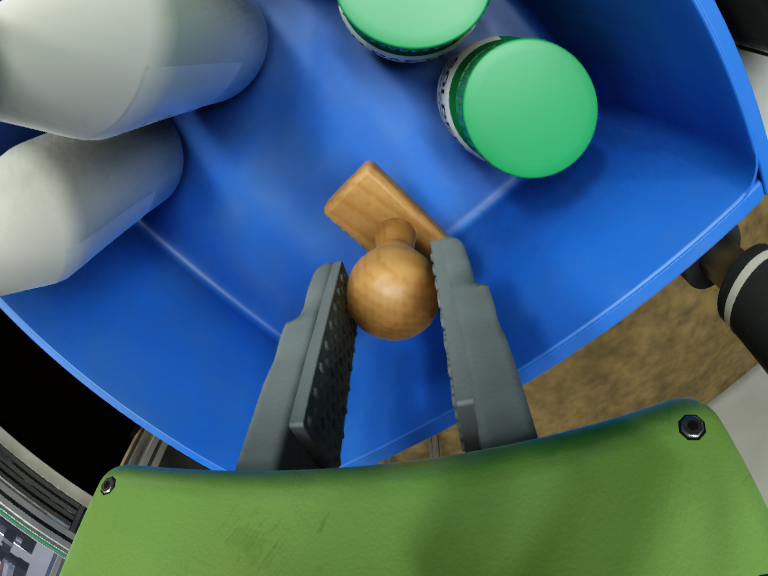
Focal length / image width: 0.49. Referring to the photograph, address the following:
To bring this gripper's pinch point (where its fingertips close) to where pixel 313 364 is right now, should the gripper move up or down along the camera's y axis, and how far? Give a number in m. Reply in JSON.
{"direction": "down", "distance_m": 0.029}

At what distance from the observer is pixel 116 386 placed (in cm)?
17.2

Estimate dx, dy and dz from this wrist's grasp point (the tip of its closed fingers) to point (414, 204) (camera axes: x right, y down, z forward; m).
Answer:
(0.010, -0.025, 0.015)

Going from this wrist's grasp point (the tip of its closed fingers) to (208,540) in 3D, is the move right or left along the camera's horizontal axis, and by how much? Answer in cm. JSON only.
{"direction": "left", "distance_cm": 2.8}

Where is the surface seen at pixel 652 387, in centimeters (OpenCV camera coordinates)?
(127.5, 47.3, 144.7)

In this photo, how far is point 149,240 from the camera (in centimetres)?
24.3

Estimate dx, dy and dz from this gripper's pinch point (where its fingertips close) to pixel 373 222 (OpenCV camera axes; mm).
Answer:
(-8, -17, 15)

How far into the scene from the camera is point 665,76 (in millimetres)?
106

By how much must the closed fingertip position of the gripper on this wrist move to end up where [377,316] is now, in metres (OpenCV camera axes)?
(-0.006, 0.020, -0.031)

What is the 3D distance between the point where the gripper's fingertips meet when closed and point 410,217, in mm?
24

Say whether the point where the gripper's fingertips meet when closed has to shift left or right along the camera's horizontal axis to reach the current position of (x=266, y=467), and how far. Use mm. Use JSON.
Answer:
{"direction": "left", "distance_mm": 26}

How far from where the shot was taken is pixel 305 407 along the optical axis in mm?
77

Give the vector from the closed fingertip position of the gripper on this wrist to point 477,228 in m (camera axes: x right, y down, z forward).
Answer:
(0.053, -0.025, 0.079)

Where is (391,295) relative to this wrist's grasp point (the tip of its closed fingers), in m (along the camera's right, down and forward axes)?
(-0.001, 0.013, -0.033)

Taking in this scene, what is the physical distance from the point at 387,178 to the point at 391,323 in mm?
70

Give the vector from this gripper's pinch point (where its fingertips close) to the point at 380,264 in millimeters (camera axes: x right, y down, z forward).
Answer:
(-5, 4, -31)

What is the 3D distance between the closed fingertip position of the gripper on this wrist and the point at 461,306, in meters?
0.06

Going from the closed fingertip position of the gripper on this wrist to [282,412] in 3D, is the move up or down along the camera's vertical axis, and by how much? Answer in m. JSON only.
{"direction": "down", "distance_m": 0.037}
